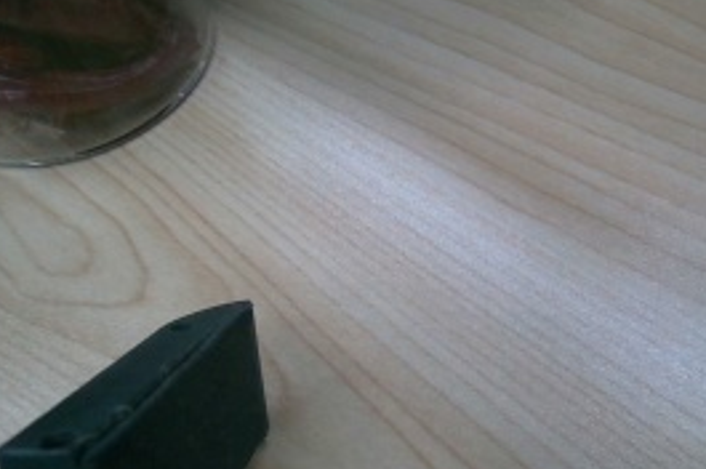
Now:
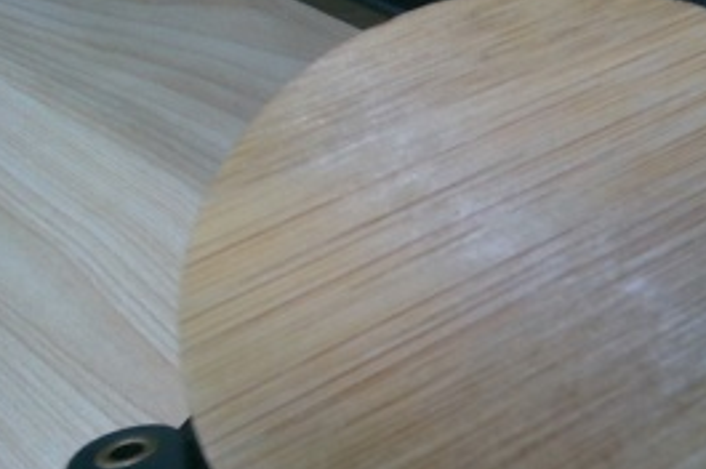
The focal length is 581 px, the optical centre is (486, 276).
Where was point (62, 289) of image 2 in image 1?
out of view
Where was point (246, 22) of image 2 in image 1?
out of view
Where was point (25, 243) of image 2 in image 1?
out of view
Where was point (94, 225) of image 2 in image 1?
out of view
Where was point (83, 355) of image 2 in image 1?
out of view
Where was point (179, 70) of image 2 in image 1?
out of view
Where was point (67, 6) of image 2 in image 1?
out of view
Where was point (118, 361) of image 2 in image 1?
out of view
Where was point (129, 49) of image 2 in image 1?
out of view
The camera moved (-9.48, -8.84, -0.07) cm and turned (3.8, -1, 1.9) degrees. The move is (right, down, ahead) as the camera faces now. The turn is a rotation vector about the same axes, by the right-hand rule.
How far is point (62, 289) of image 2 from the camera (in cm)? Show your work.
In image 1: out of view, so can't triangulate
Depth ~ 17.3 cm
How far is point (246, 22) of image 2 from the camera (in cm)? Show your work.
In image 1: out of view, so can't triangulate
Depth ~ 23.8 cm
